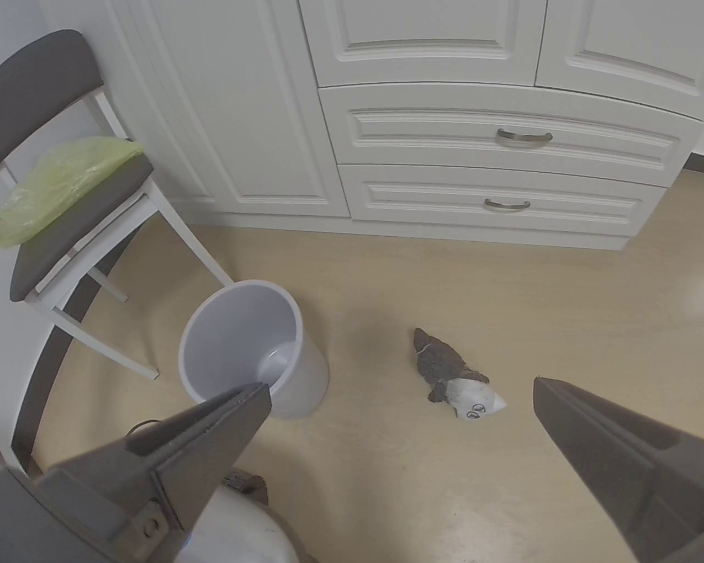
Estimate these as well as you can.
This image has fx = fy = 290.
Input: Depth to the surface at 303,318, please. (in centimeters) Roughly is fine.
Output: 73
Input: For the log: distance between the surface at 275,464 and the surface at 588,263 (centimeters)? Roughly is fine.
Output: 93
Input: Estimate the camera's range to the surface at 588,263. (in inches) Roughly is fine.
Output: 25
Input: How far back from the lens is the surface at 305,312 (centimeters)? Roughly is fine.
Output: 74
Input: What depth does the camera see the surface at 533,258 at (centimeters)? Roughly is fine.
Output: 68
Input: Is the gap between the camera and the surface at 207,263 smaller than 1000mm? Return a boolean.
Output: true
